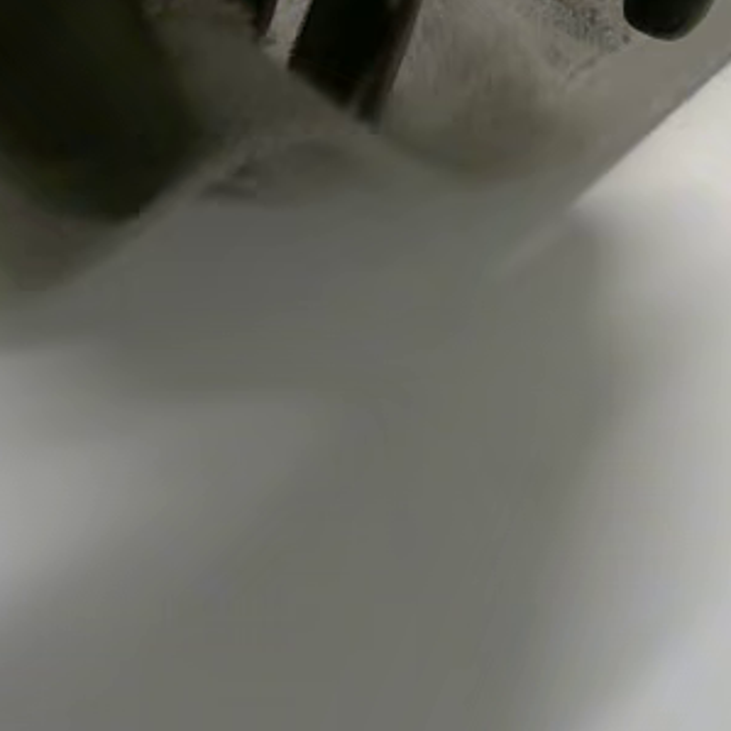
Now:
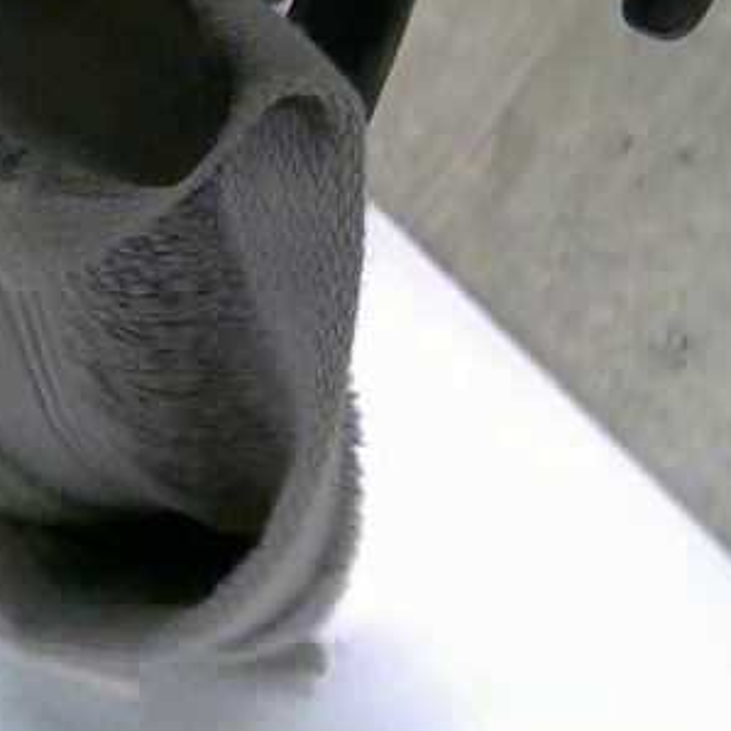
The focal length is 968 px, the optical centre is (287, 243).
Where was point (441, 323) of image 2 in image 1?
out of view
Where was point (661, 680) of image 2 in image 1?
out of view
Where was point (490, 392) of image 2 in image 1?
out of view
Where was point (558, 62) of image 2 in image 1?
out of view
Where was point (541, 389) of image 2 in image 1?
out of view
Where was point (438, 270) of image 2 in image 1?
out of view
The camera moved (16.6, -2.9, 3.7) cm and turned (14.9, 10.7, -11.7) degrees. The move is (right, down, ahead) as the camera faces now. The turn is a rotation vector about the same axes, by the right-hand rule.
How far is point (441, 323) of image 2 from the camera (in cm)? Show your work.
In image 1: out of view, so can't triangulate
Depth ≈ 62.1 cm
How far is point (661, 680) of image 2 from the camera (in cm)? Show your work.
In image 1: out of view, so can't triangulate
Depth ≈ 41.8 cm
